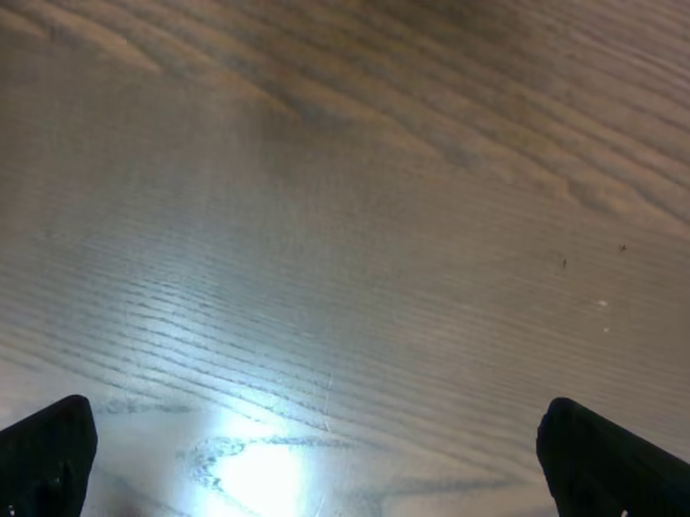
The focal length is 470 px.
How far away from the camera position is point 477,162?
10.81 inches

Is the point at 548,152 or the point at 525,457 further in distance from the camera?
the point at 525,457

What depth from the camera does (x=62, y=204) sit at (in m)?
0.246

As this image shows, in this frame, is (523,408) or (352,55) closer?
(352,55)

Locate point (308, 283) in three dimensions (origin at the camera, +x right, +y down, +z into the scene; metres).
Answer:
(-0.022, 0.015, 0.272)

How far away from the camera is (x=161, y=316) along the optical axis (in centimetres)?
26.4

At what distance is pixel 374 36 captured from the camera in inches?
10.04

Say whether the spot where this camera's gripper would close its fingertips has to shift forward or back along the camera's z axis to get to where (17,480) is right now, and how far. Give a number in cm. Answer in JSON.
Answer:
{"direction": "back", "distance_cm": 2.3}

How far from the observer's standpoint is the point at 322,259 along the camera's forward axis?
27.1 cm

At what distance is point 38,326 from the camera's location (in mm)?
254

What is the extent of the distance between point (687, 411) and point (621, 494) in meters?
0.316

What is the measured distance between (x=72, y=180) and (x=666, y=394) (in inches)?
15.34

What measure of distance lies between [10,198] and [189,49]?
127mm

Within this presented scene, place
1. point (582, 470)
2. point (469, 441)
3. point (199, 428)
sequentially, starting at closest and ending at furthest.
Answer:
point (582, 470)
point (199, 428)
point (469, 441)

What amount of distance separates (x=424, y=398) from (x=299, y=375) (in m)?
0.080

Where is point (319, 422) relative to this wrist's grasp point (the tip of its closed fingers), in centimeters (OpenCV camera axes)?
(-0.9, 6.8, 19.3)

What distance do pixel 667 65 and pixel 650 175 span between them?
6.3 cm

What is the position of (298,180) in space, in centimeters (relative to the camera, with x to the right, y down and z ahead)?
(-2.7, -4.4, 26.2)

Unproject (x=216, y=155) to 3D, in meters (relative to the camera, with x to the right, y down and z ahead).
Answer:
(-0.071, -0.057, 0.253)

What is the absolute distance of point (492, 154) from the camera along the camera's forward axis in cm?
27.5

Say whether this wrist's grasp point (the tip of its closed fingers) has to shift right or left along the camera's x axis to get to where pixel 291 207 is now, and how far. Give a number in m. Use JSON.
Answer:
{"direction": "left", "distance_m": 0.024}

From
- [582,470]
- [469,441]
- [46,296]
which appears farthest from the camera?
[469,441]

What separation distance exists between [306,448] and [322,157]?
17.8cm

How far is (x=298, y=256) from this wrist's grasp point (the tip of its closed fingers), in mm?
179

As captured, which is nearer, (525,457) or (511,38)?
(511,38)

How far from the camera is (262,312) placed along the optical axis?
271mm

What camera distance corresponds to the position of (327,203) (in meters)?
0.266
